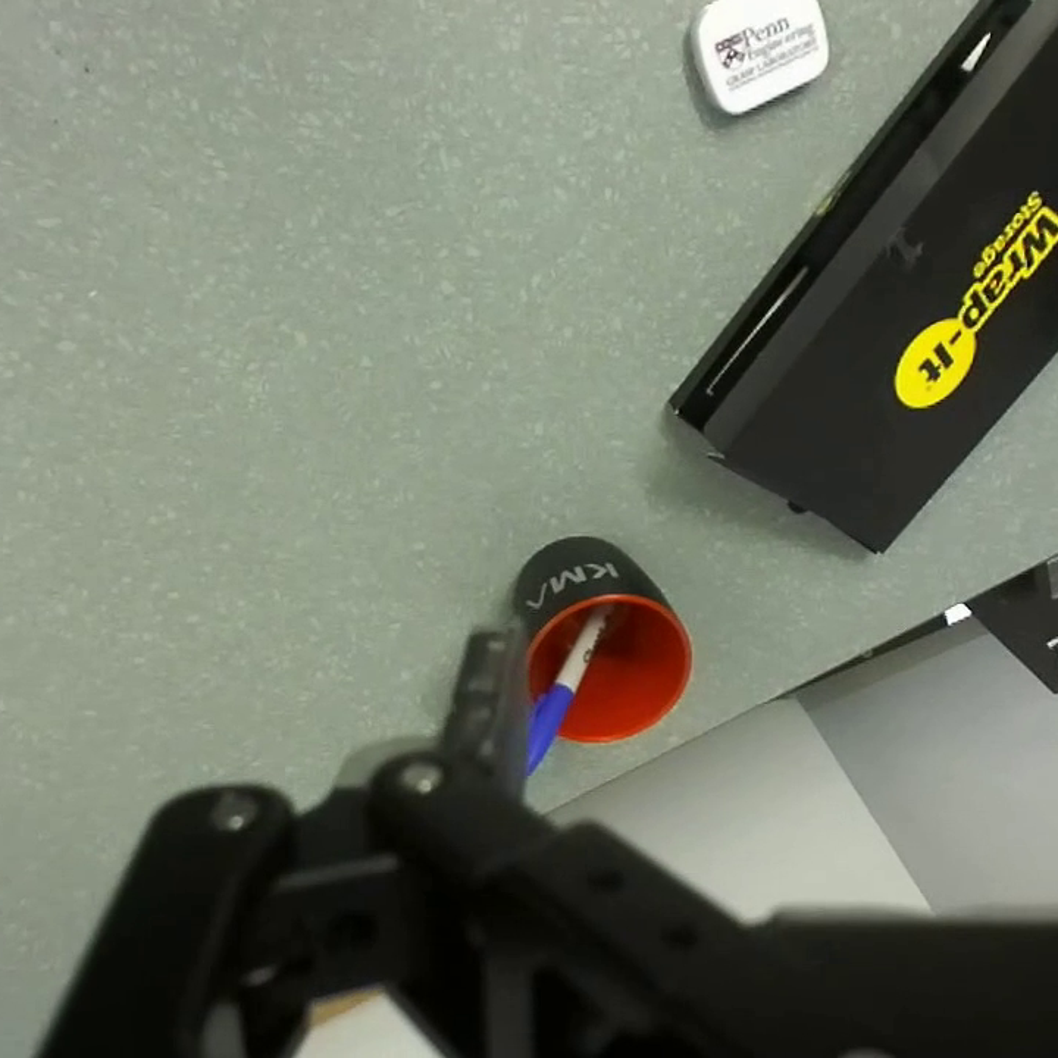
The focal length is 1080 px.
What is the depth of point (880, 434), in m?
0.579
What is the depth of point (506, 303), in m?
0.541
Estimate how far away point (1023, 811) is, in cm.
114.6
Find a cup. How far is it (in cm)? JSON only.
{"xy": [581, 575], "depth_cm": 54.8}
